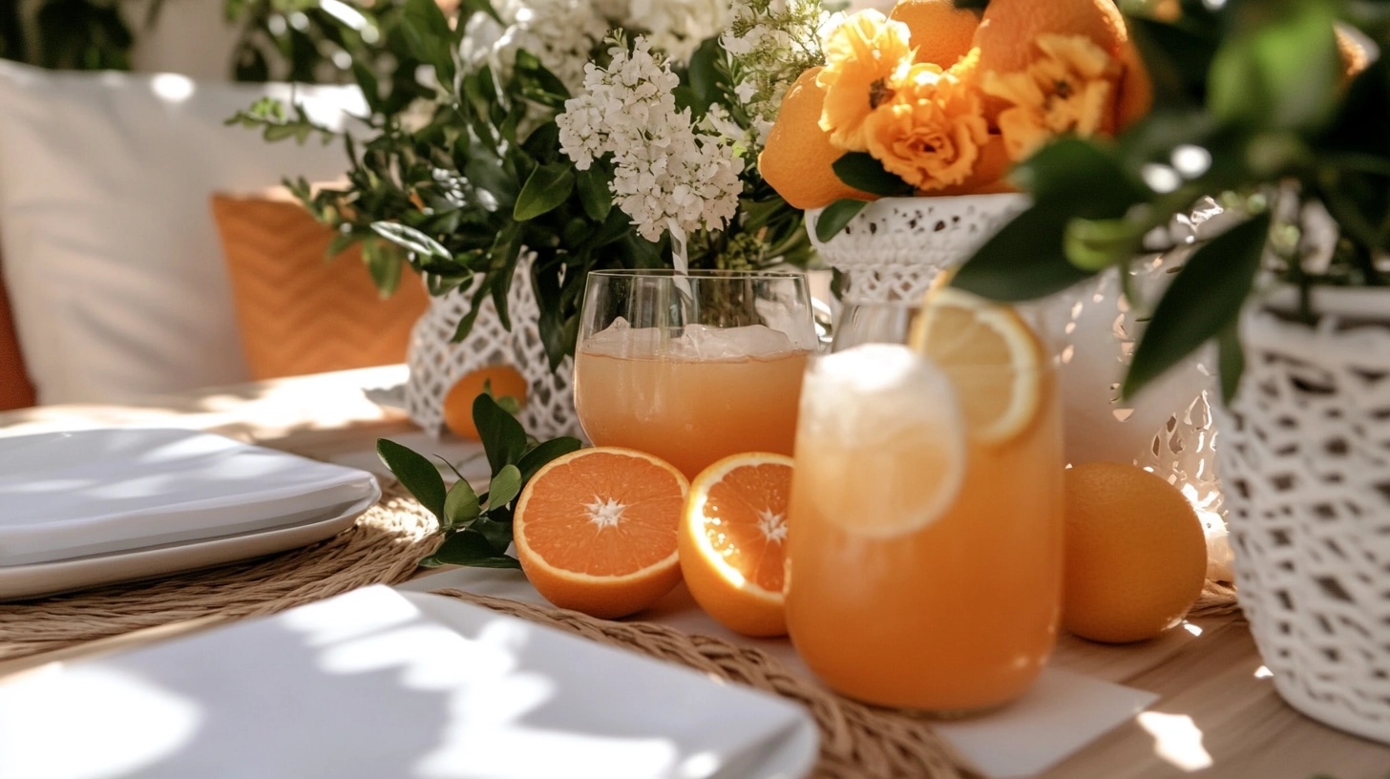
The maximum extent of the halved orange at pixel (738, 541) is roughly 6 centimetres.
From the viewpoint of this photo, the halved orange at pixel (738, 541) is 57 centimetres away.
Width-wise, the glass of orange juice at pixel (929, 507) comes in at 8 centimetres.
The width of the green foliage sprig at pixel (460, 499) is 7 centimetres.
The width of the short drinking glass at pixel (691, 362) is 10 centimetres.
